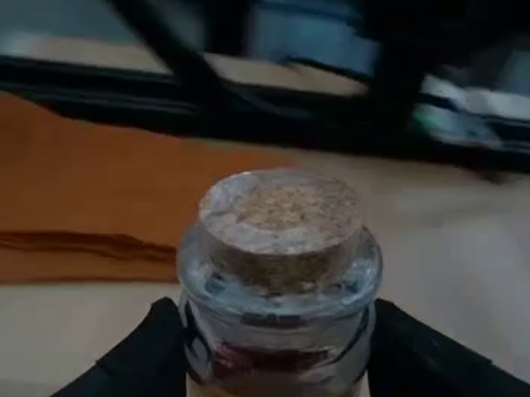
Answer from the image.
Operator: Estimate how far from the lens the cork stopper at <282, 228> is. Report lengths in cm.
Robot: 8.1 cm.
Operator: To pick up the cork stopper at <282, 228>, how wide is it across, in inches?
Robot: 1.0 in.
